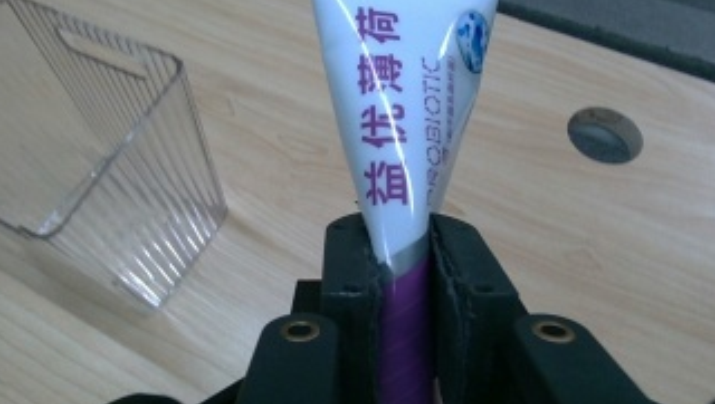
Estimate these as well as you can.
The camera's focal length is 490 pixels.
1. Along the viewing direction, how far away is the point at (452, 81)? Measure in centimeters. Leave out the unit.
9.1
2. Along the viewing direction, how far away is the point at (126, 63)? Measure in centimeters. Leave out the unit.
22.4
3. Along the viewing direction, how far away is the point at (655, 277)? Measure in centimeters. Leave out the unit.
27.7
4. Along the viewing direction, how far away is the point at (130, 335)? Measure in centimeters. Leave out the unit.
26.1
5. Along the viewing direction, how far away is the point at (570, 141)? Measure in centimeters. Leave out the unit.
32.9
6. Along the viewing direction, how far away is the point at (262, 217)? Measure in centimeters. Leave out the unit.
29.8
